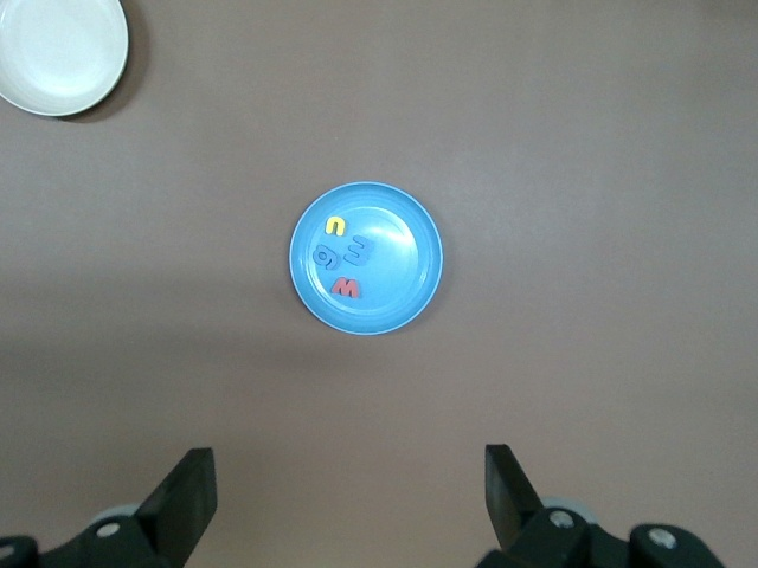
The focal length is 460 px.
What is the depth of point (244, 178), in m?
0.607
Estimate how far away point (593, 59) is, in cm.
58.3
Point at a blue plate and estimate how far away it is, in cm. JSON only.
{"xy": [408, 283], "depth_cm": 61.1}
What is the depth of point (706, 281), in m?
0.607
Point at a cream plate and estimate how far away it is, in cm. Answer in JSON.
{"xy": [59, 53], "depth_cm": 59.0}
